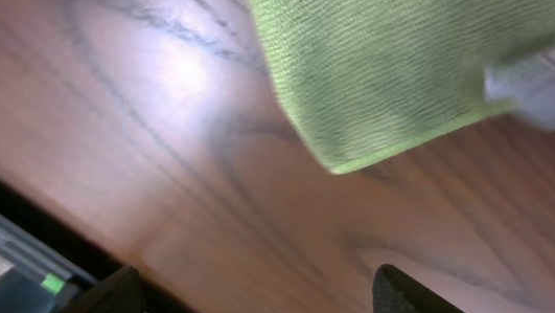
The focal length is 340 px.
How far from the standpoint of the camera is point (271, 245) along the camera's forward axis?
0.209 m

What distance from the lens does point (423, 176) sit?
16.2 centimetres

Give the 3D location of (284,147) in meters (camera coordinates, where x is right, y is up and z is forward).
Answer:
(0.003, 0.005, 0.169)

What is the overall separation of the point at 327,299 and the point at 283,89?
14.7 centimetres

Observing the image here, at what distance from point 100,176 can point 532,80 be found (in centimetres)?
22.4

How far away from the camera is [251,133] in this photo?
0.554ft

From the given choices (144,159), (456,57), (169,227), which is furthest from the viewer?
(169,227)

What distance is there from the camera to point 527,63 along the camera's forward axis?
0.423ft

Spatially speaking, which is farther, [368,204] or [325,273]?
[325,273]

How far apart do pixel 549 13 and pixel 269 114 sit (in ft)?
0.348

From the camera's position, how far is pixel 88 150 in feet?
0.653

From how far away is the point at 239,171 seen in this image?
183mm

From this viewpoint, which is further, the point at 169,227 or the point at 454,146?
the point at 169,227

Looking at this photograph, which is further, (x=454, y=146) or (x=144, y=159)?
(x=144, y=159)

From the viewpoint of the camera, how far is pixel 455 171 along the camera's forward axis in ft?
0.517

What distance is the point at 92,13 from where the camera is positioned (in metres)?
0.152

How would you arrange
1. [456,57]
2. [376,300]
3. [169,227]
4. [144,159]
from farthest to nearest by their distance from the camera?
[169,227], [144,159], [456,57], [376,300]

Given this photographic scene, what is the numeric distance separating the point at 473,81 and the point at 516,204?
0.215 ft

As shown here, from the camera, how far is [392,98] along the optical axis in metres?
0.144

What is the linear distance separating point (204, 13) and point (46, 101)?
114mm

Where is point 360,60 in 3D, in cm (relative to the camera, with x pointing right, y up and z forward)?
(3.2, 3.8, 13.8)

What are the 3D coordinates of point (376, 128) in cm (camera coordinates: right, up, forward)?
(4.3, 1.2, 15.3)

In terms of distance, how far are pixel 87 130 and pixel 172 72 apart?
0.238 feet
